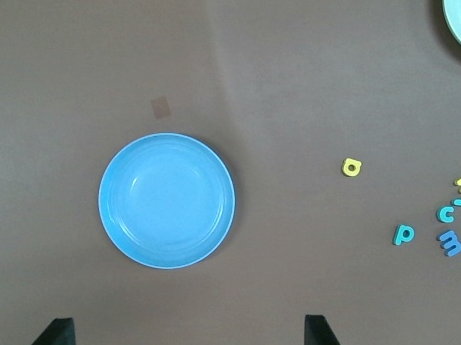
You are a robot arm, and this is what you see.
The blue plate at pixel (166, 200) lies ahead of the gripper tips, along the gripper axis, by 41.7 cm.
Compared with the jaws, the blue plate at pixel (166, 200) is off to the left.
